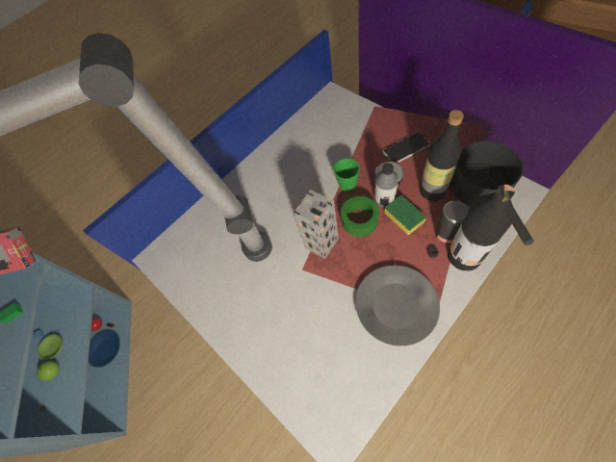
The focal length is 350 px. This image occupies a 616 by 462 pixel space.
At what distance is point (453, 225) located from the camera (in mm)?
880

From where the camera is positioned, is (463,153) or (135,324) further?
(135,324)

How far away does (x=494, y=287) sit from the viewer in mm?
1671

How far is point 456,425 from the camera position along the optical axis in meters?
1.434

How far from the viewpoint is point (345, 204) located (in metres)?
1.016

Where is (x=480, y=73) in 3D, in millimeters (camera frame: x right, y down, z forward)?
(547, -498, 1110)

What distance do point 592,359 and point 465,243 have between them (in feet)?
3.855

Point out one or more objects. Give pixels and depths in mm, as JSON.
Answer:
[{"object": "pot", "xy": [488, 173], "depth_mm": 1051}, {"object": "bottle", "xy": [482, 228], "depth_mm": 735}, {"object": "plate", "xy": [397, 305], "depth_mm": 905}]

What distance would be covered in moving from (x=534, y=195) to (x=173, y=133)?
3.175 feet

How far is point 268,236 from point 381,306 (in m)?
0.374

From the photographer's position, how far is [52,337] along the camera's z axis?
59.02 inches

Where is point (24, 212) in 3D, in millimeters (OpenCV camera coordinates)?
(-1856, -123, 2295)

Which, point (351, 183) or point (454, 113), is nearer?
point (454, 113)

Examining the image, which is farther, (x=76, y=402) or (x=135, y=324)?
(x=135, y=324)

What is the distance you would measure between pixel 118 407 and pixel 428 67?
76.66 inches

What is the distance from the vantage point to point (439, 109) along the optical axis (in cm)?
132.8

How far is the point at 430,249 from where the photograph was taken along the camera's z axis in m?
0.954

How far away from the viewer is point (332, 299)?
94.0cm
